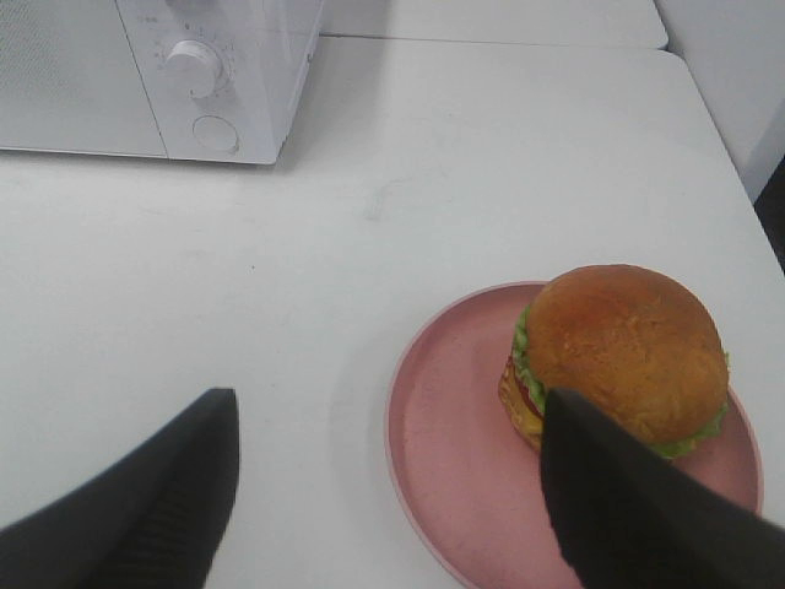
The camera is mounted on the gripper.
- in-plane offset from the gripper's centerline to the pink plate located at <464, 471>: right: 4.4 cm and down: 15.8 cm
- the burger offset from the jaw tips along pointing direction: 15.7 cm
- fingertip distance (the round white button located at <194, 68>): 38.5 cm
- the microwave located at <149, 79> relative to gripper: left: 17.4 cm, up: 4.1 cm and forward: 38.5 cm
